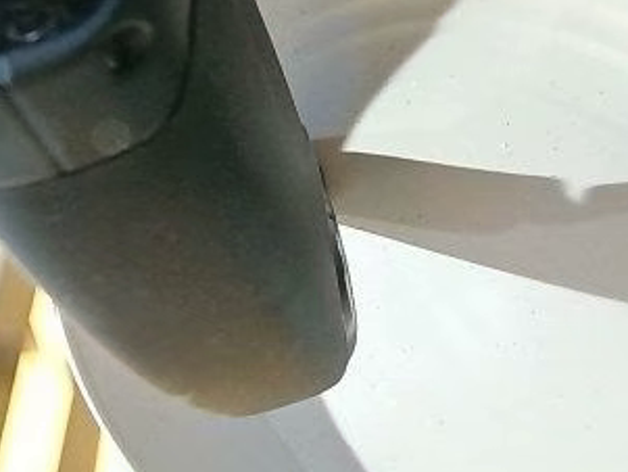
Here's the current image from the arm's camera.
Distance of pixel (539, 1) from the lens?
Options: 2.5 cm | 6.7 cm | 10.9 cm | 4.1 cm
10.9 cm
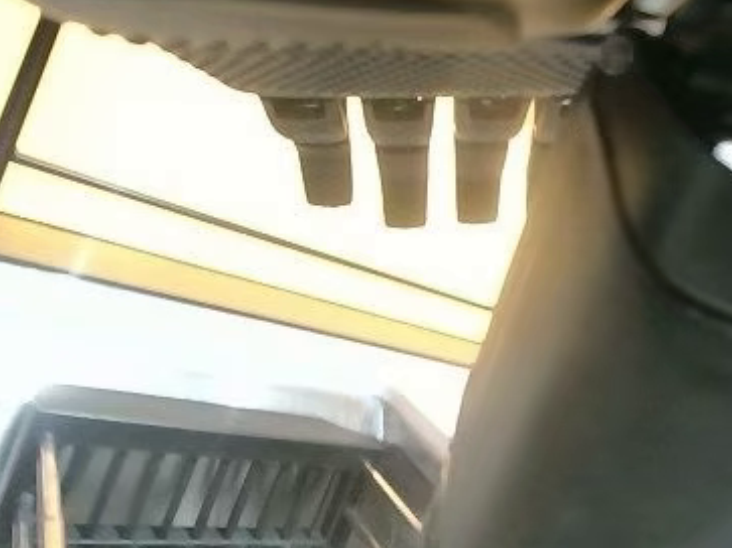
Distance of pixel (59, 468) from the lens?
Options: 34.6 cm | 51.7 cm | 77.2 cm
34.6 cm
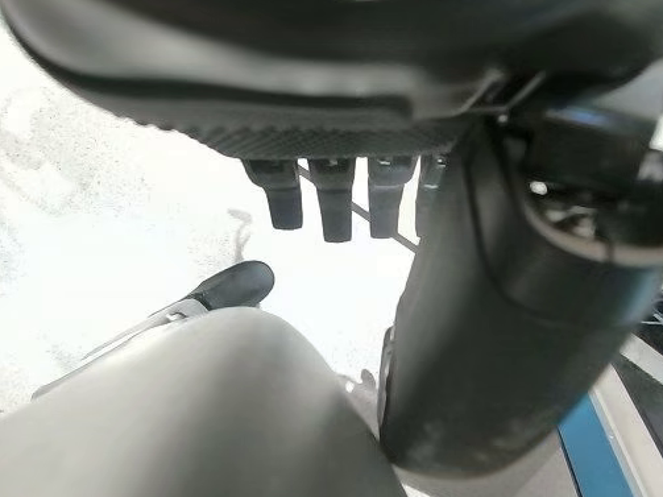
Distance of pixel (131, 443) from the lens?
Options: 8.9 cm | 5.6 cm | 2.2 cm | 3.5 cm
8.9 cm
